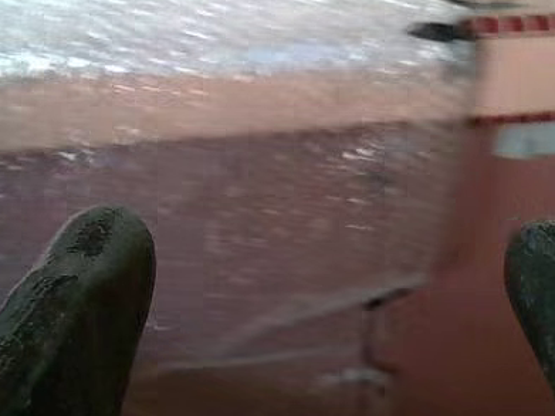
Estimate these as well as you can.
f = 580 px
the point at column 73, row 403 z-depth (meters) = 0.069
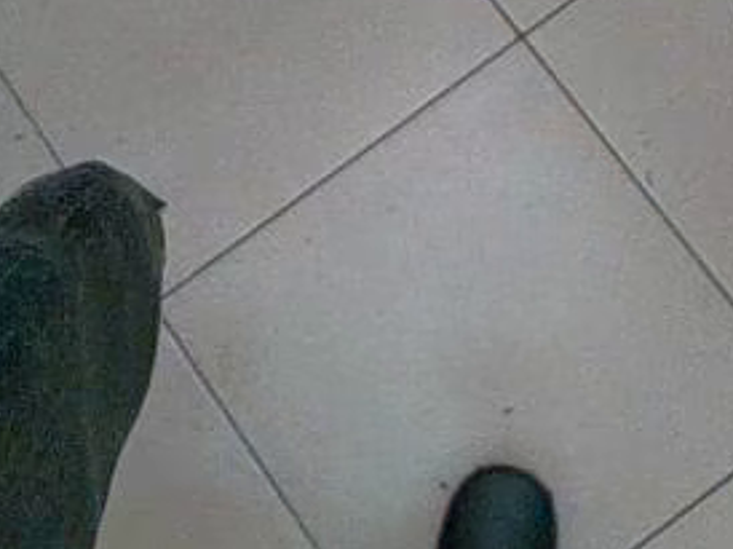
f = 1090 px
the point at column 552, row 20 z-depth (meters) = 0.696
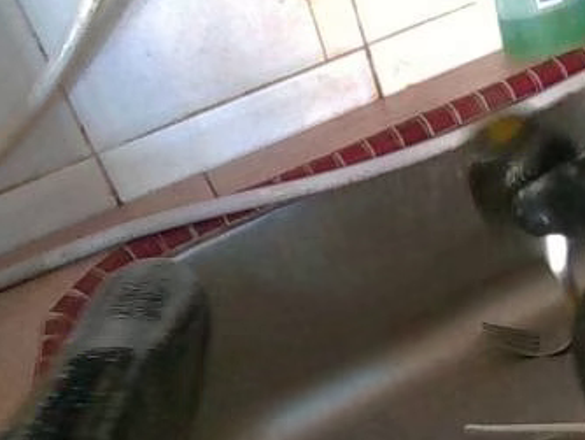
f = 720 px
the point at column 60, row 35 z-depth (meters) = 0.439
